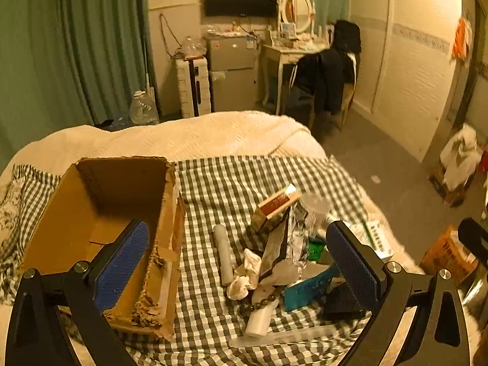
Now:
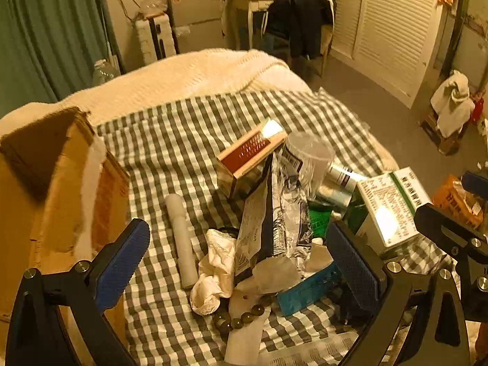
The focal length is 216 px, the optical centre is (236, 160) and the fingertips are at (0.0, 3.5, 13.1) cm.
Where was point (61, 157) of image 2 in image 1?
[165, 194]
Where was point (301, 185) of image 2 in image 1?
[306, 227]
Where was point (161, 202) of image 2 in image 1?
[209, 229]
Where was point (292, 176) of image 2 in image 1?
[300, 221]
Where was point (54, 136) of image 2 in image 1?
[141, 173]
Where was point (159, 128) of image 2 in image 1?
[210, 176]
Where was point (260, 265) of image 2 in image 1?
[278, 265]
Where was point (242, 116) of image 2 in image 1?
[271, 175]
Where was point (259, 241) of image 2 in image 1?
[278, 252]
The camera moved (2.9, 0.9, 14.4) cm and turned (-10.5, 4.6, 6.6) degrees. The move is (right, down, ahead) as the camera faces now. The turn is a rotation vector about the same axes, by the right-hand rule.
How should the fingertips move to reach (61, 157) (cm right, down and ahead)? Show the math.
In image 1: (165, 194)
Lens distortion: too large to triangulate
Estimated depth ≈ 13.7 cm
Right of the camera ≈ -14.8 cm
Down from the camera ≈ -0.3 cm
From the fingertips = (right, down, depth) - fingertips = (-14.8, -0.3, 13.7) - (0.0, 3.5, 13.1) = (-14.8, -3.8, 0.6) cm
Between the fingers? no
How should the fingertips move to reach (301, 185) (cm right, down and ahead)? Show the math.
In image 1: (306, 227)
Lens distortion: too large to triangulate
Estimated depth ≈ 23.1 cm
Right of the camera ≈ 7.2 cm
Down from the camera ≈ 2.8 cm
From the fingertips = (right, down, depth) - fingertips = (7.2, 2.8, 23.1) - (0.0, 3.5, 13.1) = (7.2, -0.7, 10.0) cm
Between the fingers? no
